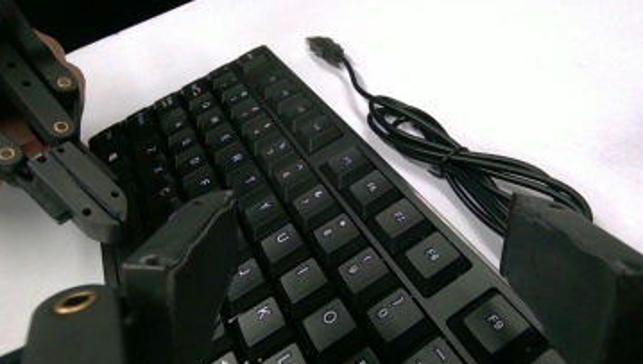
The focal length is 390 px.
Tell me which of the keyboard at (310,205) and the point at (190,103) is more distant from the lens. I'd go with the point at (190,103).
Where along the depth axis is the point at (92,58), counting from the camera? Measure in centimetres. Estimated at 36.8 centimetres.
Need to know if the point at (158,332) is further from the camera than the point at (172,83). No.
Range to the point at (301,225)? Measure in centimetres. Roughly 15.7 centimetres from the viewpoint.
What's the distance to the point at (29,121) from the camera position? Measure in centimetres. Looks like 16.7 centimetres.
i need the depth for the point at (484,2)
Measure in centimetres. It's about 26.9 centimetres away.
